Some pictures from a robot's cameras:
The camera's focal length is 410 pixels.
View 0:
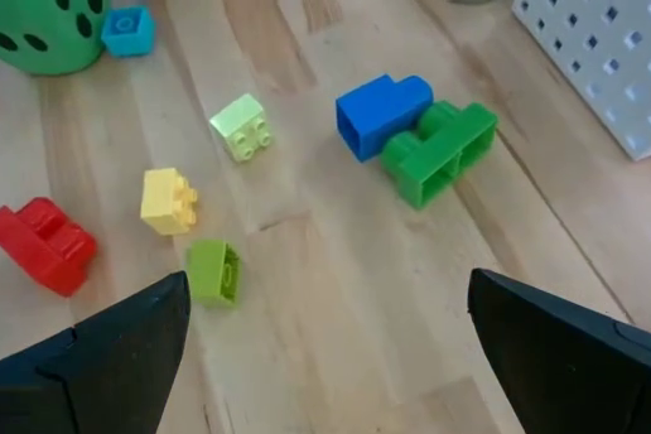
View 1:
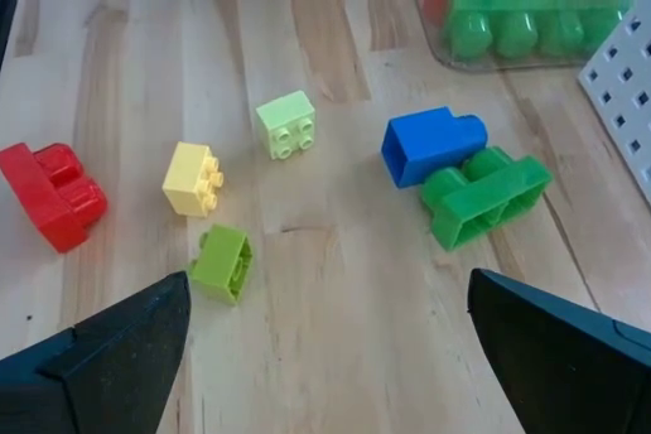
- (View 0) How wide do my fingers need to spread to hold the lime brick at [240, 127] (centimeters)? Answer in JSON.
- {"estimate_cm": 3.0}
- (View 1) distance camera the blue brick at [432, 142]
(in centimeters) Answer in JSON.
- {"estimate_cm": 23.8}
